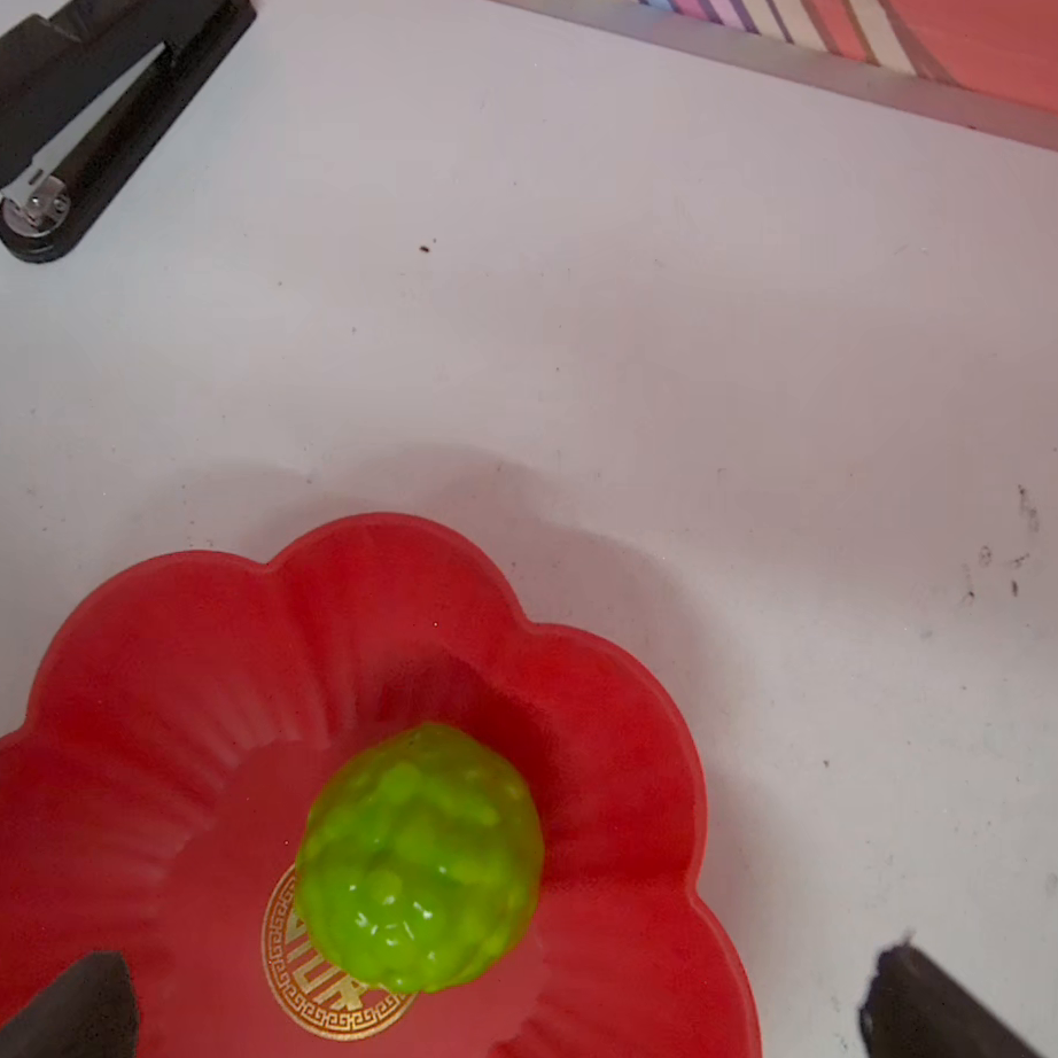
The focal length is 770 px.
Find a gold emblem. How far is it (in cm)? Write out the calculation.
Location: (340, 1006)
Opposite edges: (265, 913), (376, 1033)
Span in the image = sqrt((376 - 265)^2 + (1033 - 913)^2) = 163 px
Actual span: about 5.4 cm
Distance = focal length * actual span / span in the image = 770 * 5.4 / 163 = 25.5 cm
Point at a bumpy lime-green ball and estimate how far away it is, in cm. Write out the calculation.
Location: (424, 830)
Opposite edges: (305, 918), (536, 811)
Span in the image = sqrt((536 - 305)^2 + (918 - 811)^2) = 255 px
Actual span: about 7.0 cm
Distance = focal length * actual span / span in the image = 770 * 7.0 / 255 = 21.1 cm
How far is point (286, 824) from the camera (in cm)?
27.8
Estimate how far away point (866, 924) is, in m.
0.265
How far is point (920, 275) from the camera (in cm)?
32.2
